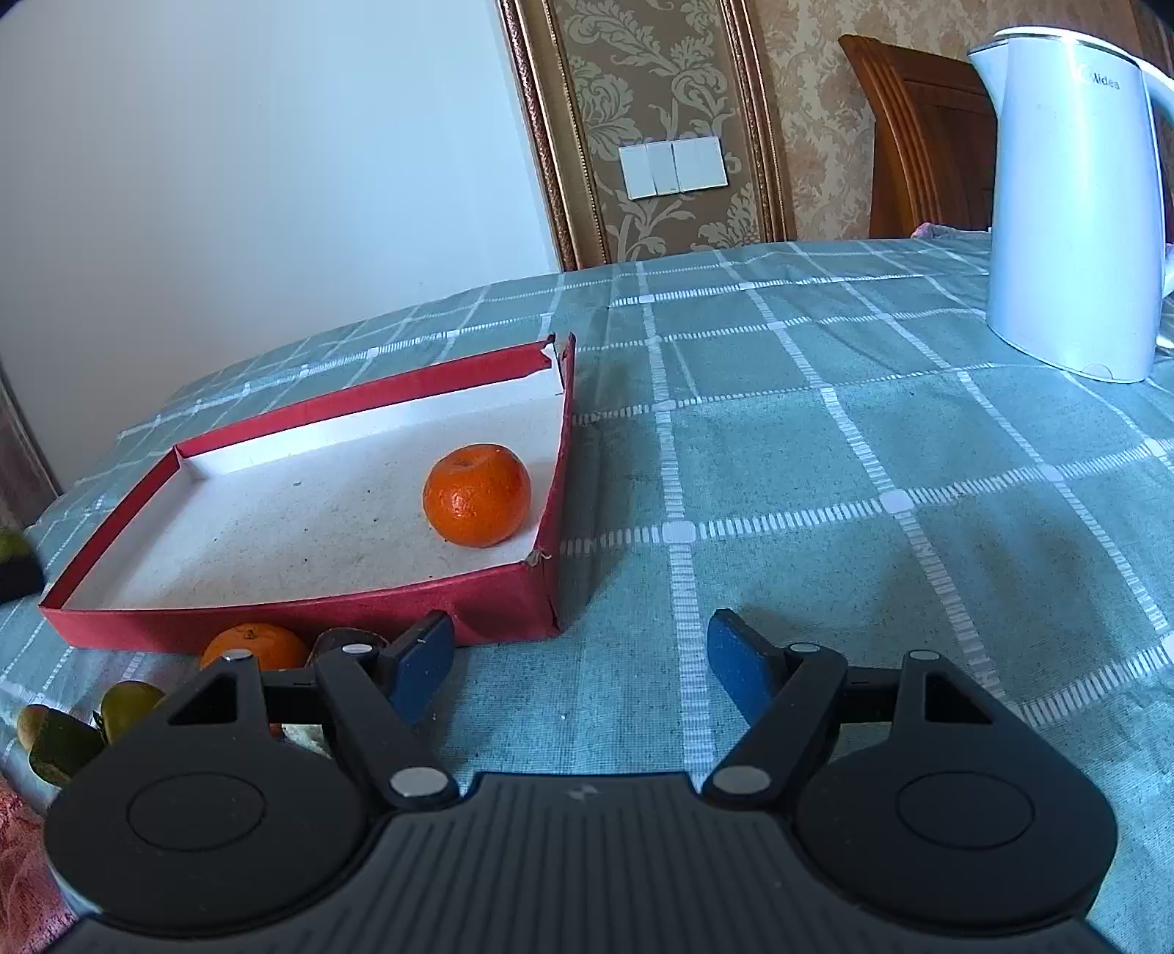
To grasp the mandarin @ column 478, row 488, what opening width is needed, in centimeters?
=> About 4.3 cm.
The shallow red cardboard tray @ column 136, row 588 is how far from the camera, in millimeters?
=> About 248 mm.
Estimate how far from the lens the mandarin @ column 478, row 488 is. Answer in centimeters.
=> About 20.7 cm.
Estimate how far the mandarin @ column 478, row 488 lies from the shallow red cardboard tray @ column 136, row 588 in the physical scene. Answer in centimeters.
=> About 24.2 cm.
